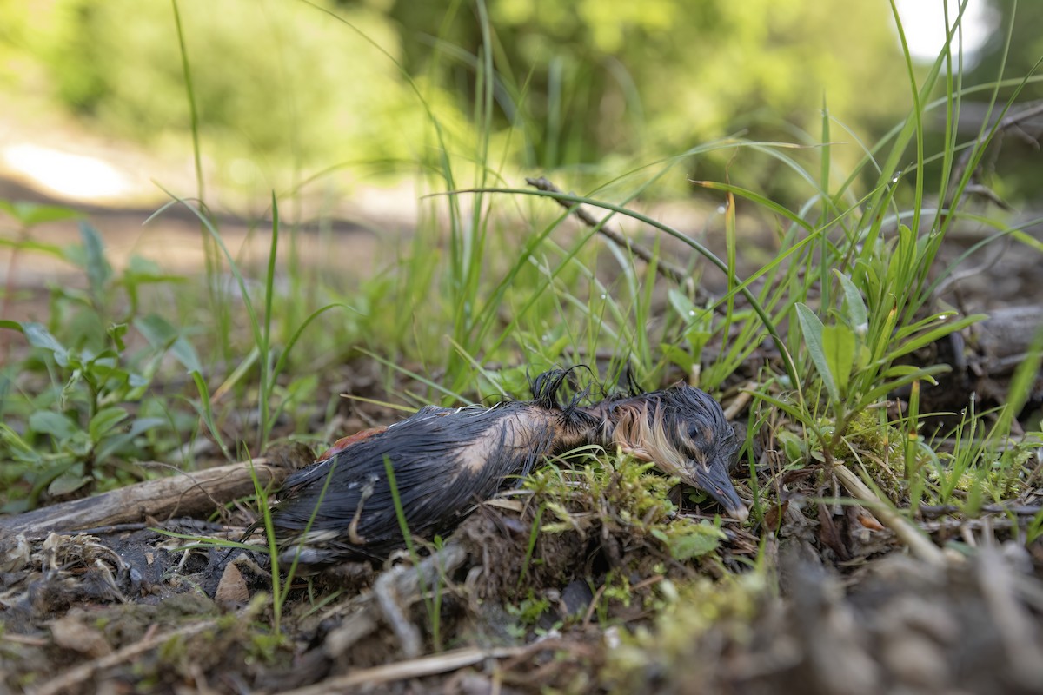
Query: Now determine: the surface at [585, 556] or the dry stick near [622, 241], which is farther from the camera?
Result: The dry stick near [622, 241].
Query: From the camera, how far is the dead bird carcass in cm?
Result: 20.7 cm.
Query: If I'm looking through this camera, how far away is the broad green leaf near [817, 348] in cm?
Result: 20.9 cm.
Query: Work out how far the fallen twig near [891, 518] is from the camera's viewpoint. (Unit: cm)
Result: 18.1 cm.
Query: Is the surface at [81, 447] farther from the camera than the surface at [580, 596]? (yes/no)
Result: Yes.
